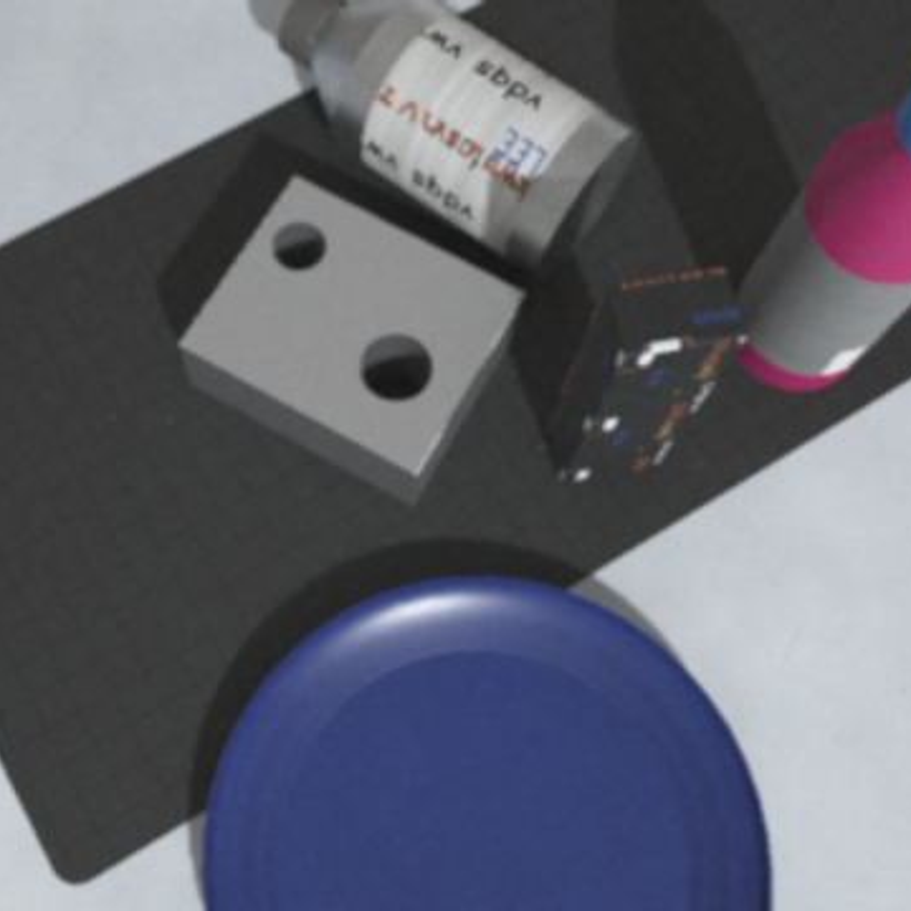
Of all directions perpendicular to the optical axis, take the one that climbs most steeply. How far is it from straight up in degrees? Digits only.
70
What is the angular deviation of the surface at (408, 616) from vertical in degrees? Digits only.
62
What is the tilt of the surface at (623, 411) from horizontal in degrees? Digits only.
90
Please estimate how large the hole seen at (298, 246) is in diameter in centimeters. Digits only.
2.0
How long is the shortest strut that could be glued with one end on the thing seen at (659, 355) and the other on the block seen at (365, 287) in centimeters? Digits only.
2.9
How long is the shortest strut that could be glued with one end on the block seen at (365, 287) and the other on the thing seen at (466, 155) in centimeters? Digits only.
1.4
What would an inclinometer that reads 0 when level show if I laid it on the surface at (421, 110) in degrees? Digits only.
37
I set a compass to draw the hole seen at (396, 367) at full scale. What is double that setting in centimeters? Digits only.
2.6
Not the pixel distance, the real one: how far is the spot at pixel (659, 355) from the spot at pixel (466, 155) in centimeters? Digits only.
12.9
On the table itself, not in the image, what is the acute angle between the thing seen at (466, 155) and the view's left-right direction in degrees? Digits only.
37
